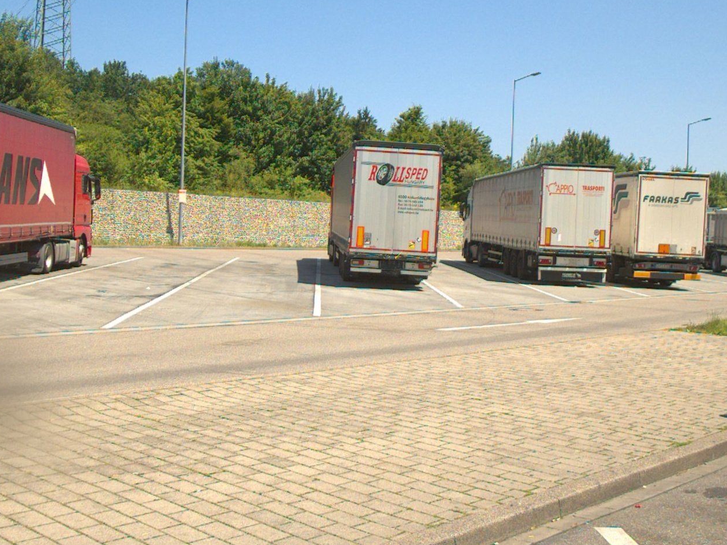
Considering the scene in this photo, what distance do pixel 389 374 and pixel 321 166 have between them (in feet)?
164

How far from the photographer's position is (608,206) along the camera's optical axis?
3233cm

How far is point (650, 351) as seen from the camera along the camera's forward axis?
491 inches

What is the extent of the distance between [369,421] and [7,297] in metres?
14.4

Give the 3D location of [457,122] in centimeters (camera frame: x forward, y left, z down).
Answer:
(7537, -757, -1149)

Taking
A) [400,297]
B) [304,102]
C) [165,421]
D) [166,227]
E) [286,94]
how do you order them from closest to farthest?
[165,421], [400,297], [166,227], [286,94], [304,102]

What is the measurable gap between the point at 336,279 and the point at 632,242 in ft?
36.8

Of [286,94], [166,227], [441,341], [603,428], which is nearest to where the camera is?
[603,428]

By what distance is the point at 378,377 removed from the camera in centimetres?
947

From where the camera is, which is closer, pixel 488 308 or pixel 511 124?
pixel 488 308

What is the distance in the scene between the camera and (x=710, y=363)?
1155cm

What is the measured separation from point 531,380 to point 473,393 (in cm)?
113

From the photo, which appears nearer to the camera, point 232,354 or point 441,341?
point 232,354

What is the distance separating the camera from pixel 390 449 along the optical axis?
645cm

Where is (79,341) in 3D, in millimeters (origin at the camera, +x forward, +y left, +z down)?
(13285, 4052, 946)

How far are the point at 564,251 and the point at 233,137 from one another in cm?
2898

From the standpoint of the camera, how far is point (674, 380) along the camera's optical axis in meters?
10.0

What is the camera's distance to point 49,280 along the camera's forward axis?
23778 mm

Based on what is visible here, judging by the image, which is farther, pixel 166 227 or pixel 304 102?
pixel 304 102

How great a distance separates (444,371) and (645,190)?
25.2 m

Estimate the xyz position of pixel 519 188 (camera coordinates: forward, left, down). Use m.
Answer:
(35.70, -5.92, -3.03)

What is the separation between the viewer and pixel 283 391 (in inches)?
335

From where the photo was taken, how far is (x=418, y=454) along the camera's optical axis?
6317 mm
